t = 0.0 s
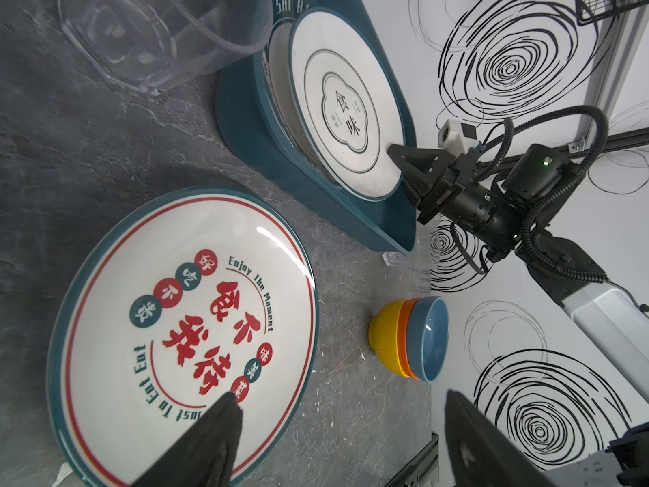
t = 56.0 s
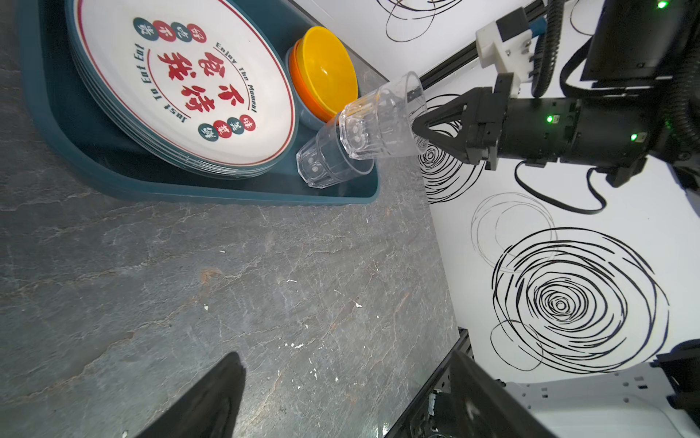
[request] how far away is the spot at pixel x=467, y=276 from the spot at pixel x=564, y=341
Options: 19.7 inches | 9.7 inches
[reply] 9.7 inches
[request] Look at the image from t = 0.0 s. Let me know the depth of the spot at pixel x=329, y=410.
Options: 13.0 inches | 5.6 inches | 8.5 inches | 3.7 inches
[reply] 13.0 inches
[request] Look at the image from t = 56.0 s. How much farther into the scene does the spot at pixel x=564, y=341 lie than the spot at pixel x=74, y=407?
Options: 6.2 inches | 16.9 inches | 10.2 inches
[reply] 16.9 inches
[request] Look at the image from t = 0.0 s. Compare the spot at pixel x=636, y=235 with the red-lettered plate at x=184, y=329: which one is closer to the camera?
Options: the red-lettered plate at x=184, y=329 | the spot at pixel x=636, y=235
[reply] the red-lettered plate at x=184, y=329
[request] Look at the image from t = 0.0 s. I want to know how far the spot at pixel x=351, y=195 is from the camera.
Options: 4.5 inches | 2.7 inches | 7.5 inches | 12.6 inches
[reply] 12.6 inches
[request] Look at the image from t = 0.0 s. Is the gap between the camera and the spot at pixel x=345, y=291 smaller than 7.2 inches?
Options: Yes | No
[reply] No
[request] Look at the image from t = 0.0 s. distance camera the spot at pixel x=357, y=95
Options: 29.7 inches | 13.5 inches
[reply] 13.5 inches
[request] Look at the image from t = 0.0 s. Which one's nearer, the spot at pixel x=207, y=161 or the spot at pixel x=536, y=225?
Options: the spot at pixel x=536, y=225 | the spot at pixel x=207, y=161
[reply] the spot at pixel x=207, y=161
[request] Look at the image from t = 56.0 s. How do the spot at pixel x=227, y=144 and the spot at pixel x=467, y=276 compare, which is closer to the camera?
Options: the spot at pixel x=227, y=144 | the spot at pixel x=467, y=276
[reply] the spot at pixel x=227, y=144
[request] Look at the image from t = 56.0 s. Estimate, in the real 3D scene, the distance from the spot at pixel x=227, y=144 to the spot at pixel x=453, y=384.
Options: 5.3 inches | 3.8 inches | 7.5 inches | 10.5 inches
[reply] 10.5 inches
